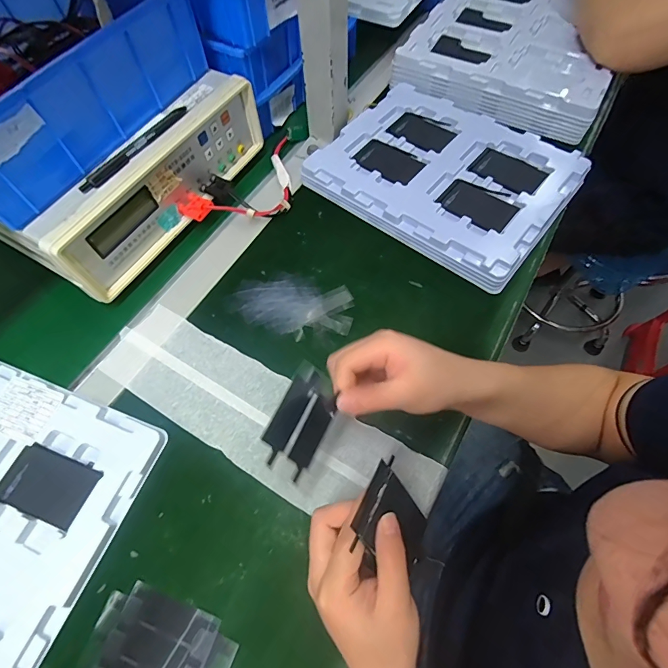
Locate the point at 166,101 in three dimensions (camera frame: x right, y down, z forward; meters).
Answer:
(-0.177, -0.247, 0.414)

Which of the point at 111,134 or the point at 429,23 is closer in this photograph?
the point at 111,134

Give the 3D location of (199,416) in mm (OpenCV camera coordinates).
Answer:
(-127, 78, 369)

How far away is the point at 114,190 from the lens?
1.222 ft

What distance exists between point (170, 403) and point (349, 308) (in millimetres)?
201

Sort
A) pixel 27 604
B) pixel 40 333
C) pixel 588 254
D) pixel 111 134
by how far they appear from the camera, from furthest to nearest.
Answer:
1. pixel 588 254
2. pixel 40 333
3. pixel 111 134
4. pixel 27 604

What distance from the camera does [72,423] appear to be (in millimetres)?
357

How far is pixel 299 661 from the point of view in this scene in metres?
0.28

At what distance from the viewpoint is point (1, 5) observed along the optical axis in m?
0.40

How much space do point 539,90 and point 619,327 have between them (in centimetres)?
141.7

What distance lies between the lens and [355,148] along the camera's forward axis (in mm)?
491

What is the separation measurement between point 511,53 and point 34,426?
2.354ft

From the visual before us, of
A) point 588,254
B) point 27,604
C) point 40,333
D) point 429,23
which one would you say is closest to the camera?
point 27,604

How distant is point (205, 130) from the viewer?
43.3 cm

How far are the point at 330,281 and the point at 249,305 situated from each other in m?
0.09

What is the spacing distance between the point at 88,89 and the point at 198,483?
14.13 inches

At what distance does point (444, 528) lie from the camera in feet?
1.72

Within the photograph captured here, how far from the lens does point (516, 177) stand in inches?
17.96

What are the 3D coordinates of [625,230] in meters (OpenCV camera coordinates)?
(0.579, -0.205, 0.777)

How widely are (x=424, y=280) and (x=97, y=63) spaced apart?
366 millimetres

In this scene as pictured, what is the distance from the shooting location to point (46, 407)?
14.30 inches

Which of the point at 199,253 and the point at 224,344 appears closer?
the point at 224,344
